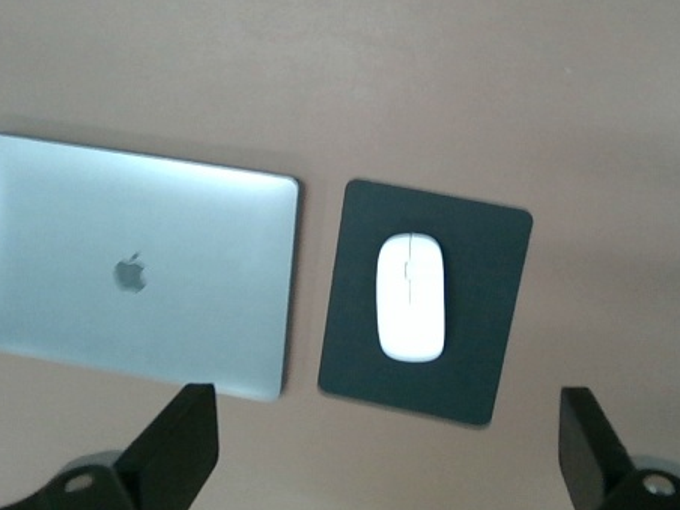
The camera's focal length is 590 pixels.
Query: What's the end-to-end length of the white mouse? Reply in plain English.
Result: around 0.112m
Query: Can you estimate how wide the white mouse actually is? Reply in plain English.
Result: Around 0.056m across.
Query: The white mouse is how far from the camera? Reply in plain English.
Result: Roughly 0.495m.
